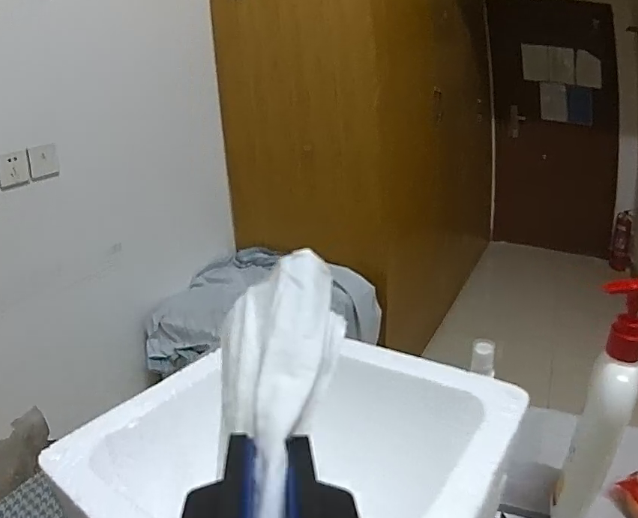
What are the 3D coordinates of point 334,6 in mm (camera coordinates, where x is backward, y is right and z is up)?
(-1245, 66, 770)

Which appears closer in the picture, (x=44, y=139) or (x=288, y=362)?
(x=288, y=362)

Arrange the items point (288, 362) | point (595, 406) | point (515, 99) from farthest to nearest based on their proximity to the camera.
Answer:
point (515, 99) → point (595, 406) → point (288, 362)

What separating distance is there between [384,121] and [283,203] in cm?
45.0

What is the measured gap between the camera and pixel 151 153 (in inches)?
50.82

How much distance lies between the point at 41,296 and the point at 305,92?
97.3 centimetres

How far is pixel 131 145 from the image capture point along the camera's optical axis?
4.004 ft

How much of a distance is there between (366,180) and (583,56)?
2793 millimetres

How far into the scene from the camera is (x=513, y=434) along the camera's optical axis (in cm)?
18.0

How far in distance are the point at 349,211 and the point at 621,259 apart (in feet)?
8.84

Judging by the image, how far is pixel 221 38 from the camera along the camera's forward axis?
1.45m

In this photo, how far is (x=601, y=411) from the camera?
0.824ft

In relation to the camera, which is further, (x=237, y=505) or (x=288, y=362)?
(x=288, y=362)

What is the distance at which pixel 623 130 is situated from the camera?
9.505 ft

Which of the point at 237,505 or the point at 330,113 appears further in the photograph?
the point at 330,113

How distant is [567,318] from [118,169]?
2338mm

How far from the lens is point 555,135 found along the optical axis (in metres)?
3.20

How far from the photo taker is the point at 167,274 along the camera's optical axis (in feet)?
4.60

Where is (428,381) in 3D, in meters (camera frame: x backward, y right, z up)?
(-0.226, 0.057, -0.062)

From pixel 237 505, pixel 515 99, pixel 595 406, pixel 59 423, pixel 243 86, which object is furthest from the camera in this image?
pixel 515 99

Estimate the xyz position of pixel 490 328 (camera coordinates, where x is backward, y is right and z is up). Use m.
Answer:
(-2.234, 0.890, -0.332)

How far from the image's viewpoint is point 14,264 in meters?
0.93

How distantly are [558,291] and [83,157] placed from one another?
2.70 metres
